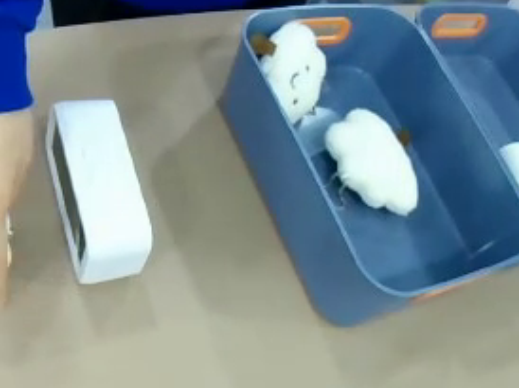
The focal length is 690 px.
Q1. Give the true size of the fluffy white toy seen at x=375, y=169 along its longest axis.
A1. In the real world, the longest dimension of the fluffy white toy seen at x=375, y=169 is about 10.0 cm.

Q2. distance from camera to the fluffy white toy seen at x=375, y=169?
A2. Looking through the camera, the fluffy white toy seen at x=375, y=169 is about 58.9 cm away.

